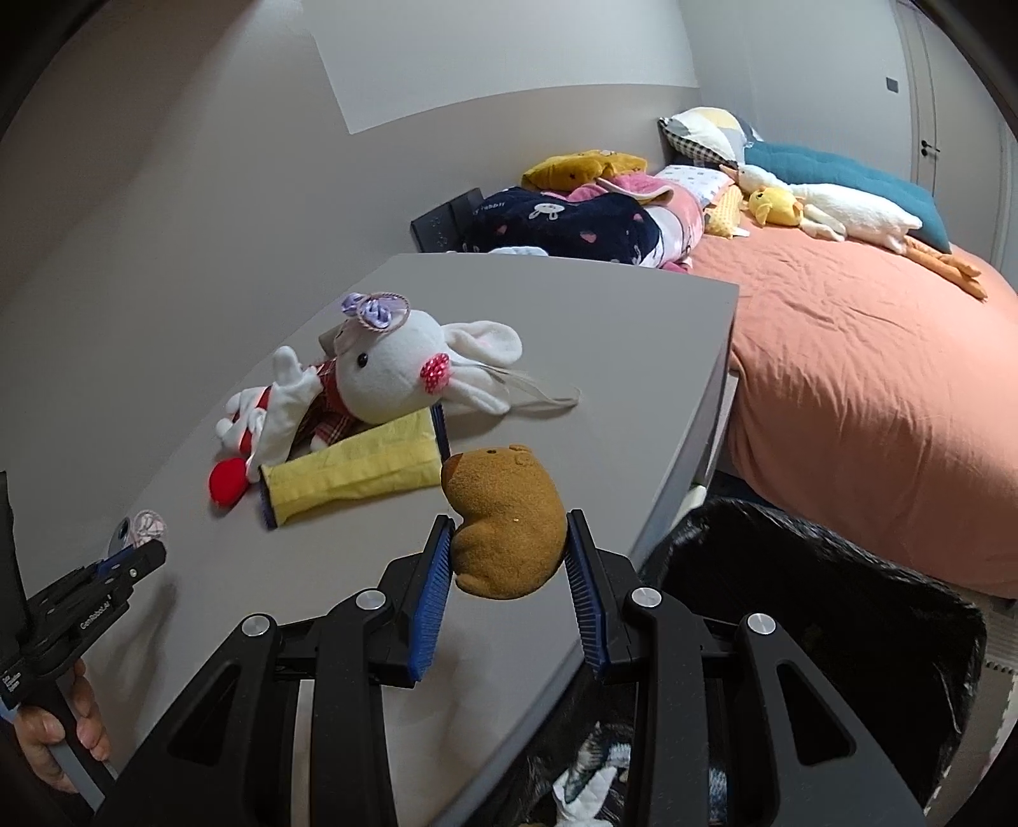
### Can you estimate how wide the brown plush seen at x=506, y=522 actually is in cm? Round it. Spell it out.
three centimetres

### When you look at this picture and think about how far things are from the camera, which would you say is nearer, the brown plush seen at x=506, y=522 or the white rabbit plush seen at x=395, y=369?
the brown plush

### How much length does the brown plush seen at x=506, y=522 have in cm? Round it. Spell it out.
four centimetres

